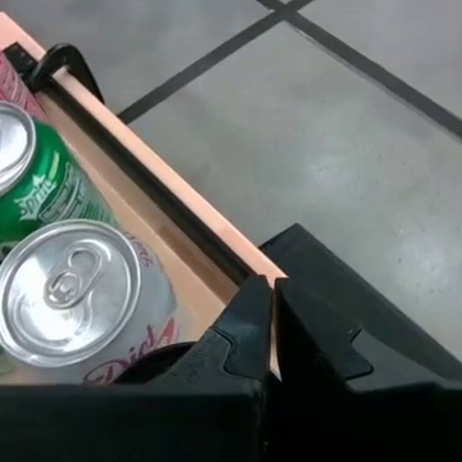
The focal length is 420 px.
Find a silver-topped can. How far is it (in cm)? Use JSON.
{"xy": [0, 177], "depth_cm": 16.9}
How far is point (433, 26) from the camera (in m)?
1.709
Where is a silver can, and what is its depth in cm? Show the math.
Pixel: (82, 299)
Edges: (5, 349), (154, 255)
Span in the image = √((154 − 5)² + (349 − 255)²) = 176 px
Actual span ≈ 5.9 cm
Distance from the camera = focal length × actual span ÷ span in the image = 420 × 5.9 ÷ 176 = 14.1 cm
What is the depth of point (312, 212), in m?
1.389
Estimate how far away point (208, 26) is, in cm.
181.0
